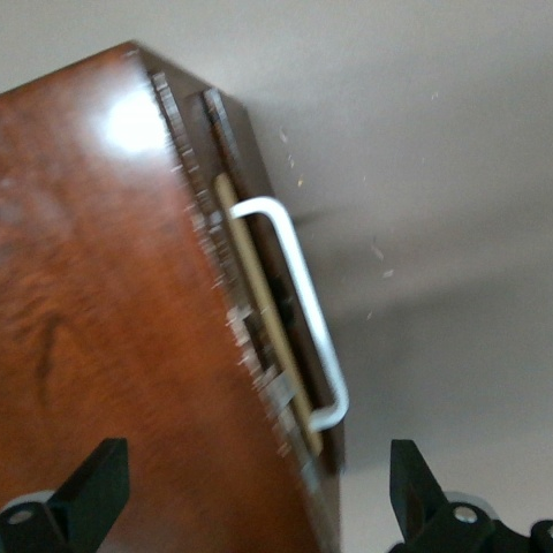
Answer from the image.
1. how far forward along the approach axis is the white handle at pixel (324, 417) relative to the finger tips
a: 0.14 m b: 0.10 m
a
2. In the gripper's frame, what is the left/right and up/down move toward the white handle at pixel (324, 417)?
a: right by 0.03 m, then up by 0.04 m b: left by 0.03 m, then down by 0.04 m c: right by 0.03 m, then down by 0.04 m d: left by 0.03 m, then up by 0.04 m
c
